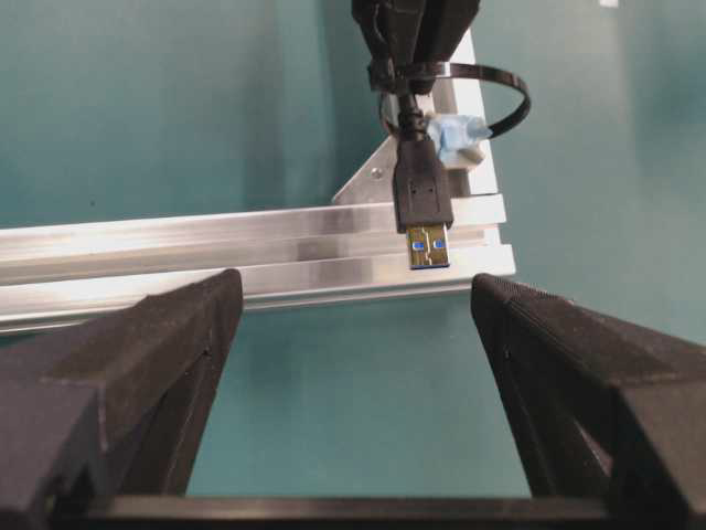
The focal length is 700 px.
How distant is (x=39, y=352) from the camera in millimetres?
111

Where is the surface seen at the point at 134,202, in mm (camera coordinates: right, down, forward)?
(-76, -21, 257)

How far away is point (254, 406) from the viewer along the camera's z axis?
24.5 cm

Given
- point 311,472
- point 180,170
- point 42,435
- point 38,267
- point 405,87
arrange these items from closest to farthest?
point 42,435 < point 405,87 < point 38,267 < point 311,472 < point 180,170

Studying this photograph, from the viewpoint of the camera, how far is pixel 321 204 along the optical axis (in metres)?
0.267

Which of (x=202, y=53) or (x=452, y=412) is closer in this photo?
(x=452, y=412)

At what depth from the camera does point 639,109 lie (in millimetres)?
299

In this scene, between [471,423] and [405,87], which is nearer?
[405,87]

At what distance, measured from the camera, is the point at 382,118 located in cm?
22.0

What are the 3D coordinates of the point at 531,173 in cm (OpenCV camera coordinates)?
(7.7, -3.5, 28.4)

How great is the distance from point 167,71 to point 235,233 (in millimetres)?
84

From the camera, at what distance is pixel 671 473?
3.28 inches

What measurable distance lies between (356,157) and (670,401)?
0.647 ft

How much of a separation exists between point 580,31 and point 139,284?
0.711 ft

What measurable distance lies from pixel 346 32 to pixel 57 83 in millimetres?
115

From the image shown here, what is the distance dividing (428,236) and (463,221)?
4.4 cm

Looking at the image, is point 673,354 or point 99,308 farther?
point 99,308

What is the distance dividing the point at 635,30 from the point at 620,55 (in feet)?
0.053

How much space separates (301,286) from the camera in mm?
229

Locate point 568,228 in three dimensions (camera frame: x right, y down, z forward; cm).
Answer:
(9.1, -1.3, 28.0)

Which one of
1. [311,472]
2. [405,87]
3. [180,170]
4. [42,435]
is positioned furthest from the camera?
[180,170]

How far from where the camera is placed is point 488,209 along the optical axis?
9.68 inches

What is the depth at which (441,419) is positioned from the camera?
25.3 cm
